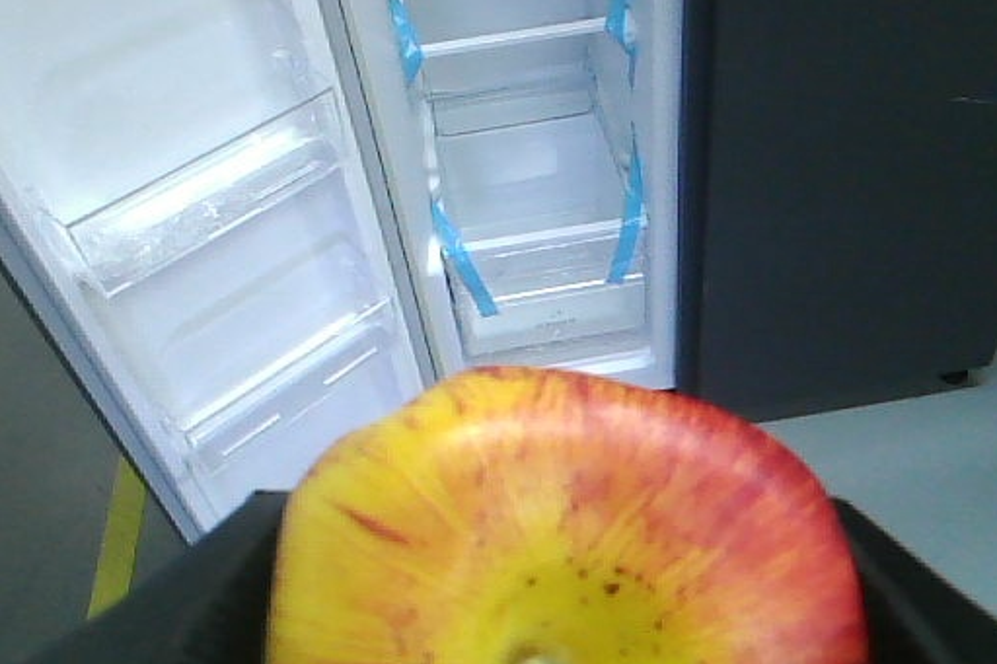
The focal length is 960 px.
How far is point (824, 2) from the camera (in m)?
1.005
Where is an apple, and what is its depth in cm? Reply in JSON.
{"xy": [567, 592], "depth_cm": 9.4}
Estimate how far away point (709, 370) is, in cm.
140.0
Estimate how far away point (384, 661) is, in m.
0.090
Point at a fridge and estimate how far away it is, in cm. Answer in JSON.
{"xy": [298, 154], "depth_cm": 93.0}
